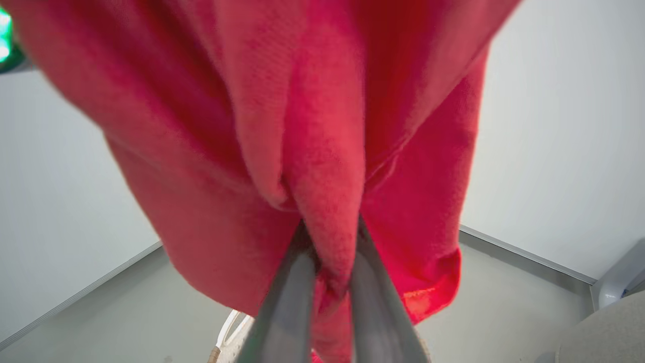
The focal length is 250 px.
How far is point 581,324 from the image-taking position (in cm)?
36.7

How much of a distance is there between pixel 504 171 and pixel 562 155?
0.103m

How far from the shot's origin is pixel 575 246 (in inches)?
20.68

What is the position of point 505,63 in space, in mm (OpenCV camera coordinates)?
(349, -223, 458)

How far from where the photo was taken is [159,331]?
504 mm

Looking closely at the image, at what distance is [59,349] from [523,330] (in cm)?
95.8

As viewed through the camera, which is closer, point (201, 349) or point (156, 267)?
point (201, 349)

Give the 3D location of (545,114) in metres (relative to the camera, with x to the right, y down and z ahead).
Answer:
(0.428, -0.127, 0.458)

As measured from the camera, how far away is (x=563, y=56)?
0.407m

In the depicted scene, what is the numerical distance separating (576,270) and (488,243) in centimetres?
18.7

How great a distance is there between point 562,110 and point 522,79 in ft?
0.297

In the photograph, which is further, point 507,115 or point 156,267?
point 156,267

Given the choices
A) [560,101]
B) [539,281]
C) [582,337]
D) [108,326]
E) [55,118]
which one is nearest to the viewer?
[582,337]

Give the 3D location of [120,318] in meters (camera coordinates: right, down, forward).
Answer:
(-0.434, 0.298, 0.515)

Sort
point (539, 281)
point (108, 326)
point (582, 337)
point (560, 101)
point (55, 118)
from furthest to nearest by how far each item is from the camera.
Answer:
point (539, 281) > point (108, 326) > point (560, 101) > point (55, 118) > point (582, 337)

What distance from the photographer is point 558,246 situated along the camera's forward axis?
1.793 feet

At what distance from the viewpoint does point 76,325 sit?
1.616ft

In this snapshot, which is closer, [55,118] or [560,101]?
[55,118]

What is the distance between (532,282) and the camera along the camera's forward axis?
61.6cm

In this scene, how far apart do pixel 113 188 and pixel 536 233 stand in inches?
36.52

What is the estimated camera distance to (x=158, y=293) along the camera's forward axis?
576 millimetres

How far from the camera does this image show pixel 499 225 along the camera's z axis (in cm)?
60.4

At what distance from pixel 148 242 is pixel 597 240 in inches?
39.68
